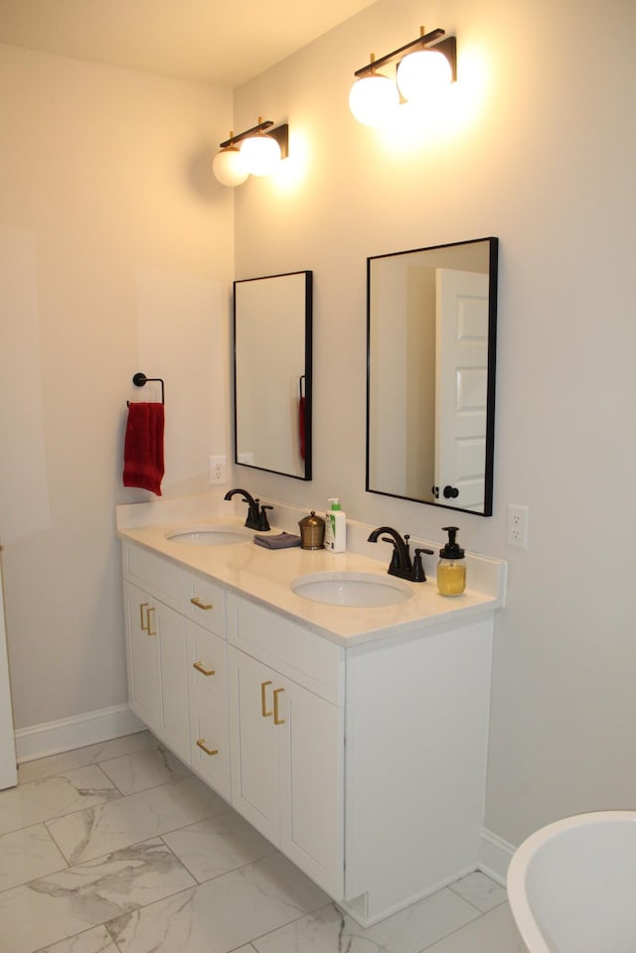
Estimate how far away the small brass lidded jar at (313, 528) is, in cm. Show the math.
Opposite edges: (311, 511), (311, 550)
Physical size ≈ 14.0 cm
Apparent size = 550 − 511 = 39 px
Focal length ≈ 770 px
Distance = focal length × physical size / apparent size = 770 × 14.0 / 39 = 276.4 cm
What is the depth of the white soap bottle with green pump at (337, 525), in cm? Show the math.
Opposite edges: (336, 498), (335, 553)
Physical size ≈ 19.0 cm
Apparent size = √((336 − 335)² + (553 − 498)²) = 55 px
Distance = focal length × physical size / apparent size = 770 × 19.0 / 55 = 266.0 cm
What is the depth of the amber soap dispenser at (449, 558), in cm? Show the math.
Opposite edges: (451, 526), (451, 597)
Physical size ≈ 20.0 cm
Apparent size = 597 − 526 = 71 px
Distance = focal length × physical size / apparent size = 770 × 20.0 / 71 = 216.9 cm
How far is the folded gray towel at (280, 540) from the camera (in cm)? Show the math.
Opposite edges: (254, 543), (300, 539)
Physical size ≈ 16.8 cm
Apparent size = √((300 − 254)² + (543 − 539)²) = 46 px
Distance = focal length × physical size / apparent size = 770 × 16.8 / 46 = 281.2 cm
